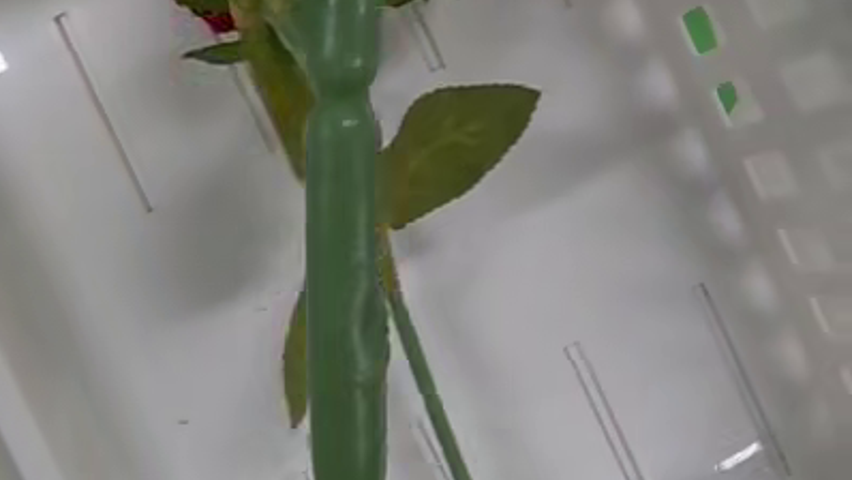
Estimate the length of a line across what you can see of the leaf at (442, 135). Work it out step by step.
Actual size ≈ 2.8 cm
Endpoints: (413, 104), (480, 176)
Apparent size = √((480 − 413)² + (176 − 104)²) = 98 px
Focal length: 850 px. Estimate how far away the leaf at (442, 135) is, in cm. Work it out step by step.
Depth = focal length × actual size / apparent size = 850 × 2.8 / 98 = 24.3 cm
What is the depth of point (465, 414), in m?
0.287
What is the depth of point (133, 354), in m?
0.292
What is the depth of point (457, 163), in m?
0.237
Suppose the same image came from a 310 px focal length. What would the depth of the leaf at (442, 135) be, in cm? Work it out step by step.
Depth = focal length × actual size / apparent size = 310 × 2.8 / 98 = 8.9 cm
